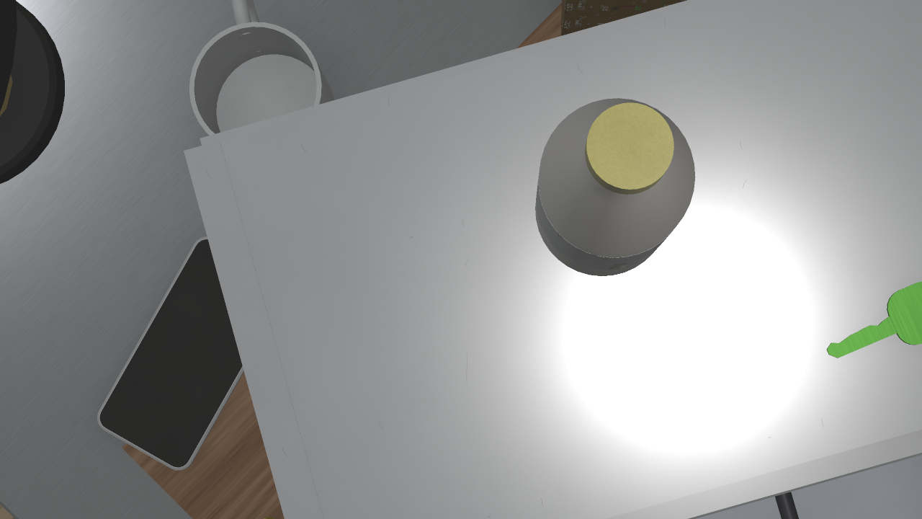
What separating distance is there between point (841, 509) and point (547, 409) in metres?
0.28

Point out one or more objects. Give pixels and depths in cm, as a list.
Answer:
- bottle [612,186]: 76.2 cm

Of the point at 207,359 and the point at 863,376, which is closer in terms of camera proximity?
the point at 863,376

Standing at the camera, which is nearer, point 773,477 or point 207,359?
point 773,477

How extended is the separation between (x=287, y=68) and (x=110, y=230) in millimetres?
159

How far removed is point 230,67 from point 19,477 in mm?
304

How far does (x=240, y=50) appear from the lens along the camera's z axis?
143.2cm

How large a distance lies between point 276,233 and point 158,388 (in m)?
0.48

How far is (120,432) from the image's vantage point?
4.768 feet

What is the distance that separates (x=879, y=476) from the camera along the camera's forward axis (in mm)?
1203

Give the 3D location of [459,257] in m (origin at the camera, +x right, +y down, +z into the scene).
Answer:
(-0.001, -0.001, 0.991)

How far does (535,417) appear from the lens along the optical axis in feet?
3.23

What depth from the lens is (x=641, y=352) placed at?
0.99 metres

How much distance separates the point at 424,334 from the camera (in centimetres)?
98.9

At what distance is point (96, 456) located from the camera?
146.1 centimetres

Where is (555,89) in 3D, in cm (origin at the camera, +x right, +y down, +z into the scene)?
(4.2, -7.6, 99.6)

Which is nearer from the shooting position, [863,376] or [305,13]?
[863,376]

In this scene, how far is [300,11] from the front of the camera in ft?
4.85
